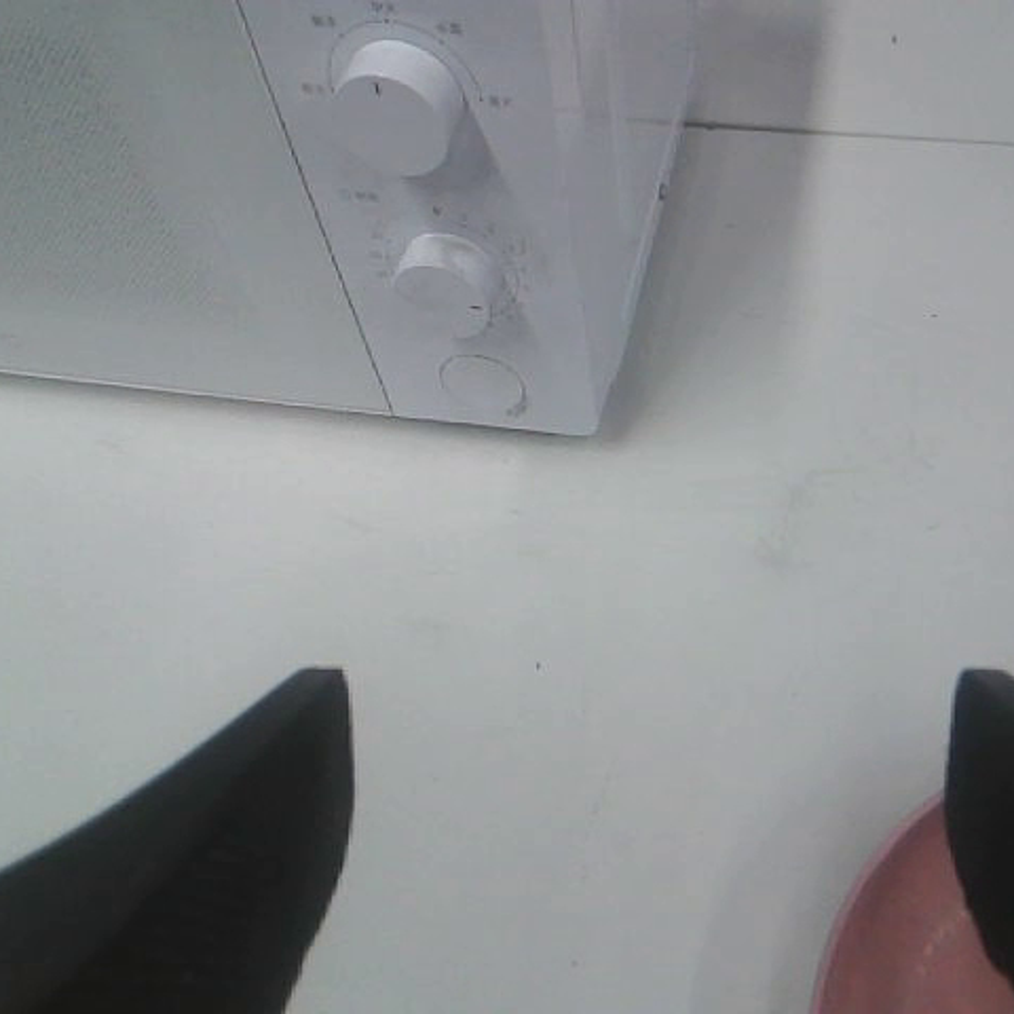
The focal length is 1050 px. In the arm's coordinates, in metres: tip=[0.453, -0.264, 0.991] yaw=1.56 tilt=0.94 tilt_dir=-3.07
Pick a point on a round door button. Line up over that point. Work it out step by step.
Round door button: at (396, 96)
Where the gripper would land: (717, 1005)
Gap right in the picture: about -0.079 m
Gap up in the picture: about 0.217 m
Picture right, in the arm's axes = (cos(yaw), sin(yaw)) = (cos(1.56), sin(1.56)) = (0.011, 1.000)
Picture up, in the arm's axes = (-sin(yaw), cos(yaw)) = (-1.000, 0.011)
Move = gap right * picture right + gap up * picture up = -0.079 * (0.011, 1.000) + 0.217 * (-1.000, 0.011) = (-0.218, -0.077) m
New position = tip + move = (0.453, -0.264) + (-0.218, -0.077) = (0.235, -0.341) m
Length of the move = sqrt((-0.218)^2 + (-0.077)^2) = 0.231 m
Lined up before the move (within 0.02 m)? 0.231 >= 0.02, so no
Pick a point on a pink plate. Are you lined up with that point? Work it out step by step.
Pink plate: at (903, 951)
Where the gripper would land: (717, 1005)
Gap right in the picture: about 0.058 m
Gap up in the picture: about 0.014 m
Picture right, in the arm's axes = (cos(yaw), sin(yaw)) = (cos(1.56), sin(1.56)) = (0.011, 1.000)
Picture up, in the arm's axes = (-sin(yaw), cos(yaw)) = (-1.000, 0.011)
Move = gap right * picture right + gap up * picture up = 0.058 * (0.011, 1.000) + 0.014 * (-1.000, 0.011) = (-0.013, 0.058) m
New position = tip + move = (0.453, -0.264) + (-0.013, 0.058) = (0.440, -0.206) m
Length of the move = sqrt((-0.013)^2 + 0.058^2) = 0.059 m
Lined up (within 0.02 m)? 0.059 >= 0.02, so no
